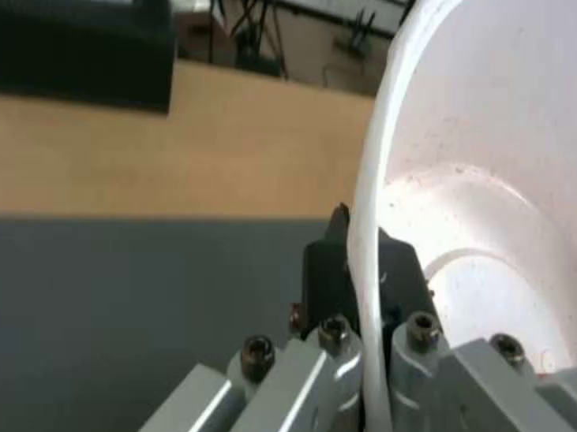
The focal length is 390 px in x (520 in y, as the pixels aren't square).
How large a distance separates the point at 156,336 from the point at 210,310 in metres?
0.06

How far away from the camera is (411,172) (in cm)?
21.2

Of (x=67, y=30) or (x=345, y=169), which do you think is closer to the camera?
(x=67, y=30)

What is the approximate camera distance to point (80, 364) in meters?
0.35

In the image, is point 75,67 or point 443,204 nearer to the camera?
point 443,204

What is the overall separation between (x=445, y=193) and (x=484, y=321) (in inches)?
2.24

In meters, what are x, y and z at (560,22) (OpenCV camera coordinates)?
(0.130, -0.070, 0.176)

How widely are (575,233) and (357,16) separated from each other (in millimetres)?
3363

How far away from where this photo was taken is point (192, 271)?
0.43 meters

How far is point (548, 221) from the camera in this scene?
0.716ft

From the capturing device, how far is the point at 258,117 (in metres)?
0.65

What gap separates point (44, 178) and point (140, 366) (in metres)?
0.21

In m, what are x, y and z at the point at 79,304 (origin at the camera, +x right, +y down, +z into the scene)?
(-0.197, 0.063, 0.375)

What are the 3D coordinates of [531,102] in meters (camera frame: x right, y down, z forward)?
(0.132, -0.046, 0.200)

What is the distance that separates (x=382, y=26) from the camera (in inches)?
133.21

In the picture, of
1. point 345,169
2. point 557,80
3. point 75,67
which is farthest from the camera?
point 345,169

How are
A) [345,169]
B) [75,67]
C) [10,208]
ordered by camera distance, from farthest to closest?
[345,169] > [75,67] > [10,208]

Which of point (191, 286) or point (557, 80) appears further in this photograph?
point (191, 286)

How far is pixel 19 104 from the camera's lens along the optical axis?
19.53 inches

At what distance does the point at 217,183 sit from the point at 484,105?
15.16 inches

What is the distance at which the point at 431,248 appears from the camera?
20.5 centimetres

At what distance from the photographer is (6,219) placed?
1.314 ft

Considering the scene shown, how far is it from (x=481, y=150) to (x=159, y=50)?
425mm
